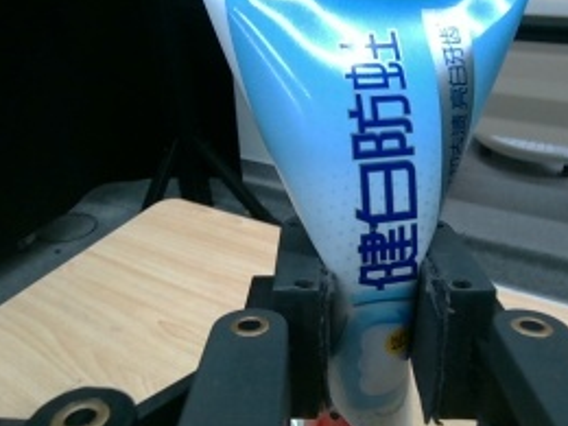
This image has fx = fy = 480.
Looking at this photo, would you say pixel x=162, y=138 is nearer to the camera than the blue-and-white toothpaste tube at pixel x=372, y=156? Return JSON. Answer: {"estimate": false}
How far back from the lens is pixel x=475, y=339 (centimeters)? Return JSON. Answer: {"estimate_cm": 7.4}
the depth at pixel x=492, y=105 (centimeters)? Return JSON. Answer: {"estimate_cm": 137.7}
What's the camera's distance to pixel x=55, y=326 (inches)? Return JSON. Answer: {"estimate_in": 18.0}
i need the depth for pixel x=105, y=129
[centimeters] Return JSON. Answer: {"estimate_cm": 167.0}
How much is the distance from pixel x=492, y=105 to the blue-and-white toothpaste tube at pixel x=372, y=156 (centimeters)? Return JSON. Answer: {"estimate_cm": 146.9}
